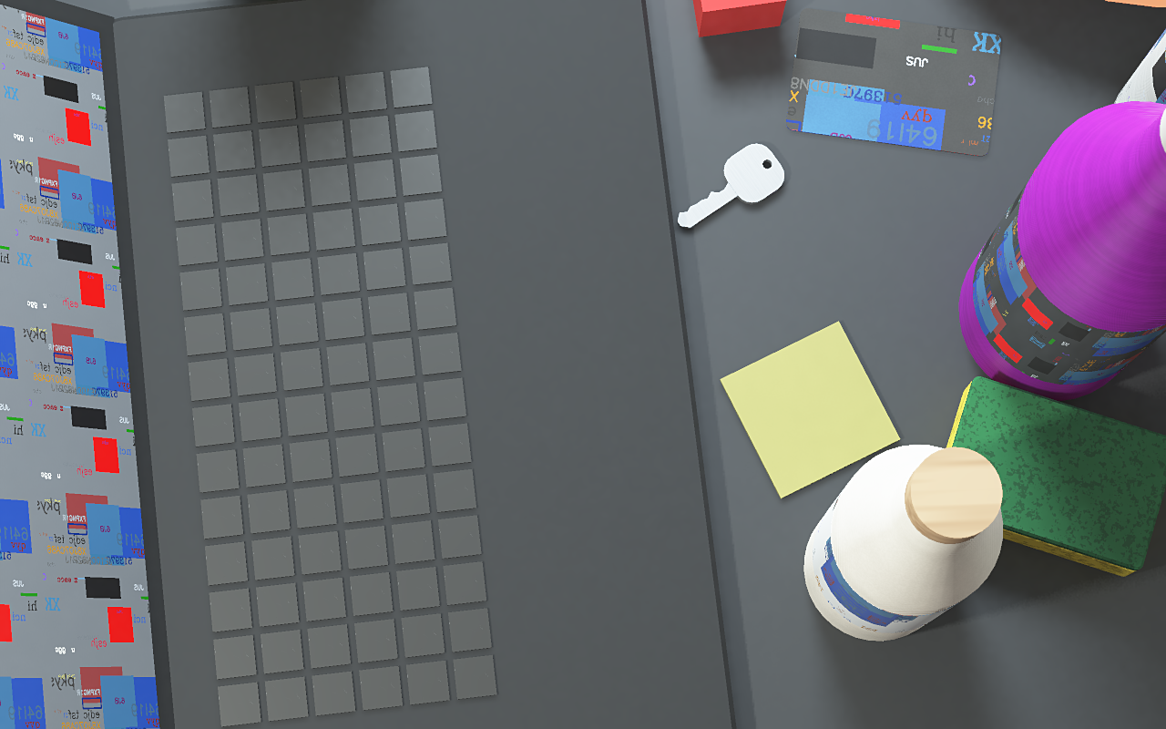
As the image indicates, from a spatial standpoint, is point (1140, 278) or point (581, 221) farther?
point (581, 221)

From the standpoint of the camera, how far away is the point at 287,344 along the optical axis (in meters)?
1.120

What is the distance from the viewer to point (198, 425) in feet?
3.651

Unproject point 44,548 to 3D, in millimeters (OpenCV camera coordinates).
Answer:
(-207, 71, 1047)

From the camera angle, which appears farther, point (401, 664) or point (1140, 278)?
point (401, 664)

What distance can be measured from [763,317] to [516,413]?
11.2cm

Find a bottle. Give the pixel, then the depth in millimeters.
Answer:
[905, 540], 932 millimeters

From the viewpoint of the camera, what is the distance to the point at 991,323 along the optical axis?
3.524 feet

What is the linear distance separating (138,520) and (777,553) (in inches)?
10.23

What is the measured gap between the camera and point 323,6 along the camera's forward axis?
3.760 feet

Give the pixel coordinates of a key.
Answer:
[740,183]

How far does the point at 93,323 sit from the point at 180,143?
0.294 ft

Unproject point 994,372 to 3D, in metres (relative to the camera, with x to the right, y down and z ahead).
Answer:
(0.169, 0.003, 1.120)

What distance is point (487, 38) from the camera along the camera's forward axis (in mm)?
1144

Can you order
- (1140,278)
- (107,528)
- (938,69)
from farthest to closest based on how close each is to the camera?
(938,69) > (107,528) > (1140,278)

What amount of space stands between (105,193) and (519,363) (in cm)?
18.4

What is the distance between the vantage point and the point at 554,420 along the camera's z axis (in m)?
1.115

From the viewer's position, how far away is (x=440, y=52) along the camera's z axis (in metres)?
1.143

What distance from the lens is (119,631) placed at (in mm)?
1074
